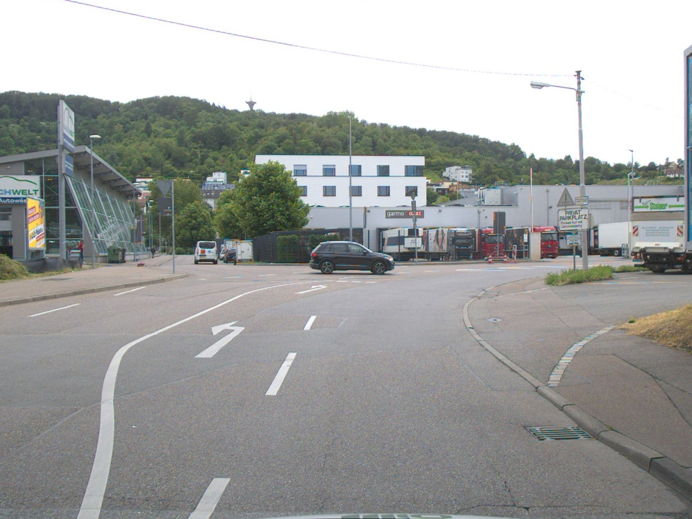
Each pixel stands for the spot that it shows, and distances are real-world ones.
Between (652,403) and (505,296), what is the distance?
16.1m

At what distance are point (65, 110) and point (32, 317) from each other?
106ft

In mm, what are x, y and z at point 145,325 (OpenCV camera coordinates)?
(-4016, 1253, 14058)

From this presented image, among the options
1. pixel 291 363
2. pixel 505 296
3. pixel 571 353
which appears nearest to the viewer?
pixel 291 363

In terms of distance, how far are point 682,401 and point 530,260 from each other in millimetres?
49087

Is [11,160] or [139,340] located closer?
[139,340]

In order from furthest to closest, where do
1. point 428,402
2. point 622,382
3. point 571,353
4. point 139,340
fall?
point 139,340 > point 571,353 > point 622,382 > point 428,402

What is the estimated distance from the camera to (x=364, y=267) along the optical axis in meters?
36.0

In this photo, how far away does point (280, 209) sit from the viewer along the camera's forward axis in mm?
61791

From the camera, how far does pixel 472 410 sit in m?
6.89

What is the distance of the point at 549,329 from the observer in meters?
13.2

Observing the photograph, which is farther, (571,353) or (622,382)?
(571,353)

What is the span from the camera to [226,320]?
48.6 feet

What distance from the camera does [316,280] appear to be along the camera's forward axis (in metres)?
31.8

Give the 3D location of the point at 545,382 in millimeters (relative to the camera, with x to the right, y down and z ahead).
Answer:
(2308, 1363, 8057)

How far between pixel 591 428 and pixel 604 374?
225 centimetres

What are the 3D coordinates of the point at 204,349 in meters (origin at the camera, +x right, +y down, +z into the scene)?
(-2.16, 1.31, 10.72)

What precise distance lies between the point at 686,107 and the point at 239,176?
181ft

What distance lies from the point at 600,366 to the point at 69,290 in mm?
17510

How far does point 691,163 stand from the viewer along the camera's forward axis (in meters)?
10.2

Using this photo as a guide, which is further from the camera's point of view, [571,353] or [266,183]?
[266,183]

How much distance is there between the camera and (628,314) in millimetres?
15425

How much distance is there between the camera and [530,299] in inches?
838
